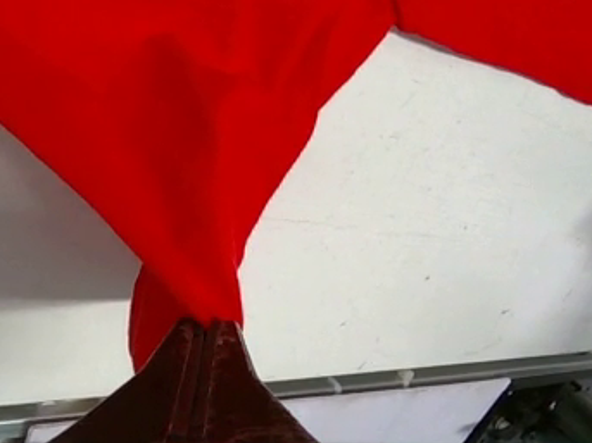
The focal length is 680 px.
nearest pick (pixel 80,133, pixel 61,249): Pixel 80,133
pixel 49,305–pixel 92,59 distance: 10 centimeters
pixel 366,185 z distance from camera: 32 centimeters
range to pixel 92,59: 20 centimeters
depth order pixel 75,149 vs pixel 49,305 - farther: Pixel 49,305
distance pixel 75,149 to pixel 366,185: 16 centimeters
